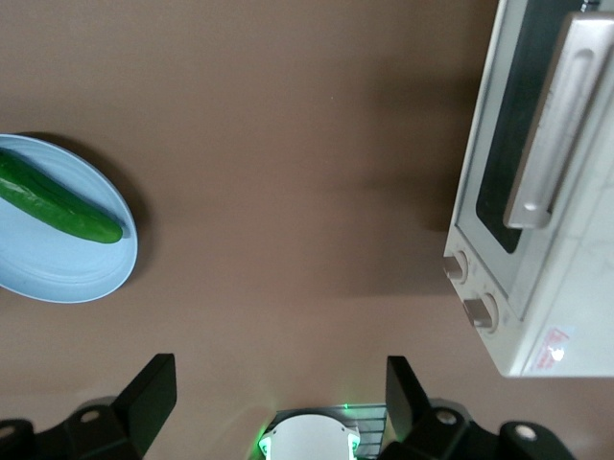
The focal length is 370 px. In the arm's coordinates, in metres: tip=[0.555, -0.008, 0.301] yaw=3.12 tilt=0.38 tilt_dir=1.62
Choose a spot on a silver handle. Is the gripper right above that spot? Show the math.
Silver handle: at (558, 120)
Going straight down, the gripper lands at: (295, 148)
Error right in the image: about 0.166 m
Error up in the image: about 0.070 m
Image right, in the arm's axes = (cos(yaw), sin(yaw)) = (cos(3.12), sin(3.12)) = (-1.000, 0.022)
Image up, in the arm's axes = (-sin(yaw), cos(yaw)) = (-0.022, -1.000)
Move = error right * image right + error up * image up = 0.166 * (-1.000, 0.022) + 0.070 * (-0.022, -1.000) = (-0.168, -0.066) m
Goal = tip + move = (0.555, -0.008) + (-0.168, -0.066) = (0.387, -0.074) m
Distance to move = sqrt((-0.168)^2 + (-0.066)^2) = 0.180 m
Lined up (within 0.02 m)? 0.180 >= 0.02, so no
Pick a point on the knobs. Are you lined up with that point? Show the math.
Knobs: at (479, 313)
Going straight down, the gripper lands at: (295, 148)
Error right in the image: about 0.170 m
Error up in the image: about -0.117 m
Image right, in the arm's axes = (cos(yaw), sin(yaw)) = (cos(3.12), sin(3.12)) = (-1.000, 0.022)
Image up, in the arm's axes = (-sin(yaw), cos(yaw)) = (-0.022, -1.000)
Move = error right * image right + error up * image up = 0.170 * (-1.000, 0.022) + (-0.117) * (-0.022, -1.000) = (-0.167, 0.121) m
Goal = tip + move = (0.555, -0.008) + (-0.167, 0.121) = (0.388, 0.113) m
Distance to move = sqrt((-0.167)^2 + 0.121^2) = 0.206 m
Lined up (within 0.02 m)? 0.206 >= 0.02, so no
